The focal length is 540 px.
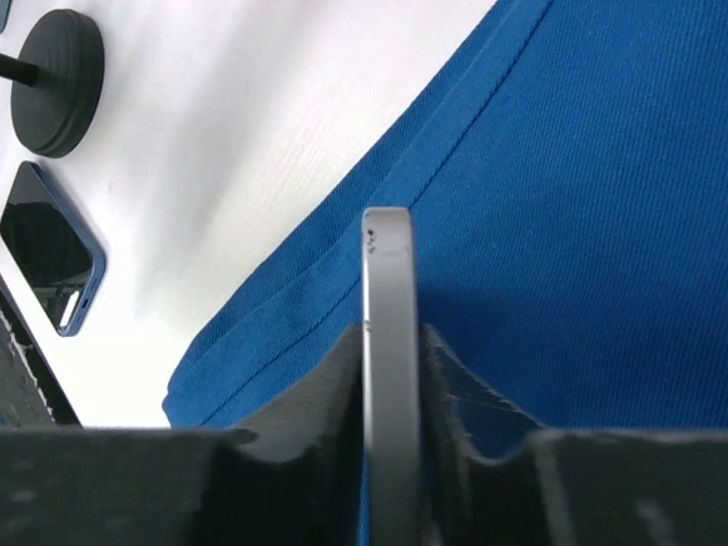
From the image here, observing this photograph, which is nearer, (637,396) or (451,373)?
(451,373)

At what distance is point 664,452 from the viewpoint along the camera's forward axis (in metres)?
0.033

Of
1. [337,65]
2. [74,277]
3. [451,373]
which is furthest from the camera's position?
[74,277]

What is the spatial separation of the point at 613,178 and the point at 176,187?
0.866 ft

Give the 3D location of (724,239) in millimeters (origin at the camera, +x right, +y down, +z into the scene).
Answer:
(95, -9, 135)

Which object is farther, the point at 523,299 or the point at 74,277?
the point at 74,277

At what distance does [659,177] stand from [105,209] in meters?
0.354

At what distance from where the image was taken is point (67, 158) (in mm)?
425

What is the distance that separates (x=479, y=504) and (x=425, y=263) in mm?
156

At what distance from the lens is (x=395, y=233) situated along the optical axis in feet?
0.281

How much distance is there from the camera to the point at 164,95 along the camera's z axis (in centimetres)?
35.4

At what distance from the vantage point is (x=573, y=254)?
164 millimetres

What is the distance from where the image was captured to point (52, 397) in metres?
0.412

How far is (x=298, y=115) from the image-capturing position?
0.281 m

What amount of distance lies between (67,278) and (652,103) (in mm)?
383

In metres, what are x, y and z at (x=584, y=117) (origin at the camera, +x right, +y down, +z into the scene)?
(0.068, -0.048, 0.161)

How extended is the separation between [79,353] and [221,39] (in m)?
0.235

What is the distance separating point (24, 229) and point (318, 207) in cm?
30.8

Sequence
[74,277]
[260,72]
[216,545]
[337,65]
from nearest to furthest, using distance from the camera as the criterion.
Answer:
[216,545] → [337,65] → [260,72] → [74,277]

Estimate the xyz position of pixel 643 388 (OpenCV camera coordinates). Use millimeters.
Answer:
(79, 33, 147)

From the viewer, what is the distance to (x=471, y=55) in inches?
8.32

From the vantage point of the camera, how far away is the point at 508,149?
18.0 cm

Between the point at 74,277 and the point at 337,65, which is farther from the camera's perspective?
the point at 74,277
